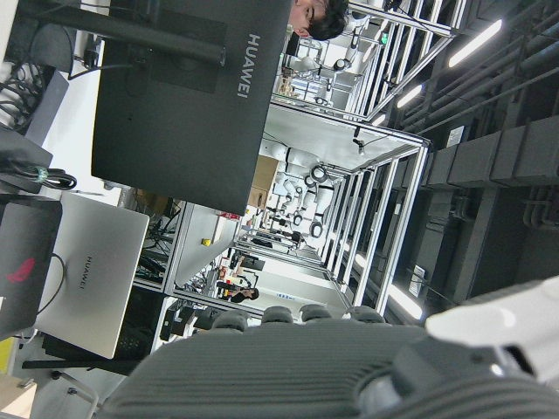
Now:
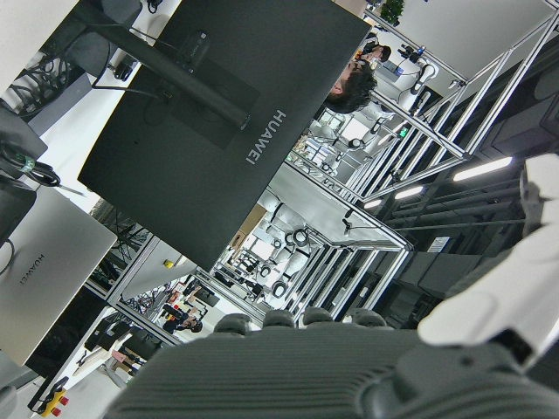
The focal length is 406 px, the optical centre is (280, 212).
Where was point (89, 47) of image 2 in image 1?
[49, 43]
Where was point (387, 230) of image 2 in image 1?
[399, 134]
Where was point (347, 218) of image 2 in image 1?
[357, 137]
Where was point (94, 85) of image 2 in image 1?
[70, 77]
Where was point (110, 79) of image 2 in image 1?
[82, 69]
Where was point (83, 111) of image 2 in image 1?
[70, 111]
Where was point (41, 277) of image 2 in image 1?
[96, 276]
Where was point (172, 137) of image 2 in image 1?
[161, 100]
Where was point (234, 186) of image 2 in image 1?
[236, 125]
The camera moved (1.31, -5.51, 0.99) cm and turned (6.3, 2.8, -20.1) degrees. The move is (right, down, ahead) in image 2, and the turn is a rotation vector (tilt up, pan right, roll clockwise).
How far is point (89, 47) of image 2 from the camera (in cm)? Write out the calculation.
Same point in image 1: (49, 43)
Lens distortion: small
Without the rotation = (49, 43) rotated by (-6.3, -2.8, 20.1) degrees = (98, 19)
Disparity in y = 19 - 47 = -28 px
Pixels from centre = 19 - 212 = -193 px
Depth = (focal length * move down - pixels from centre * move ahead) / disparity = (406 * (-5.51) - (-193) * 0.99) / (-28) = (-2237.06 - (-191.07)) / (-28) = -2045.99 / (-28) = 73.1 cm
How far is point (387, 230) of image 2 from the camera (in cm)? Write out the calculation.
Same point in image 1: (399, 134)
Lens distortion: small
Without the rotation = (399, 134) rotated by (-6.3, -2.8, 20.1) degrees = (388, 220)
Disparity in y = 220 - 230 = -10 px
Pixels from centre = 220 - 212 = 8 px
Depth = (focal length * move down - pixels from centre * move ahead) / disparity = (406 * (-5.51) - 8 * 0.99) / (-10) = (-2237.06 - 7.92) / (-10) = -2244.98 / (-10) = 224.5 cm
